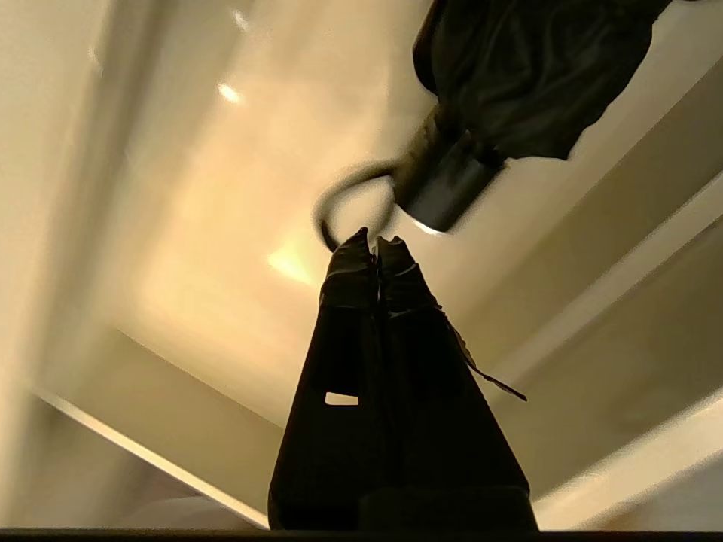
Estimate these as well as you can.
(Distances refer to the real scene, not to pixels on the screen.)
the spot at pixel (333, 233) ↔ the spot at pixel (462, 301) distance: 85 mm.
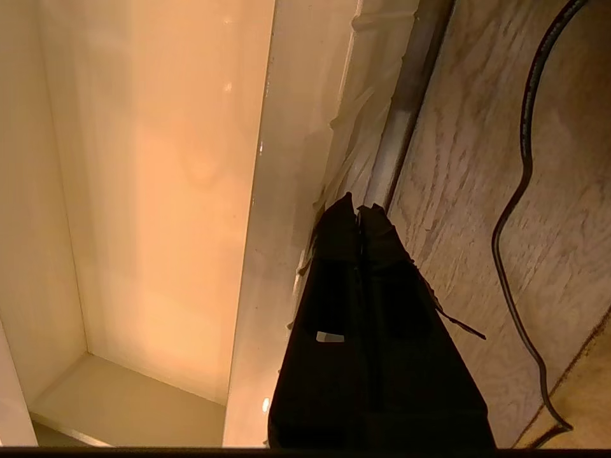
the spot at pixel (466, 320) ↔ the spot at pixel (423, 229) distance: 160 mm.
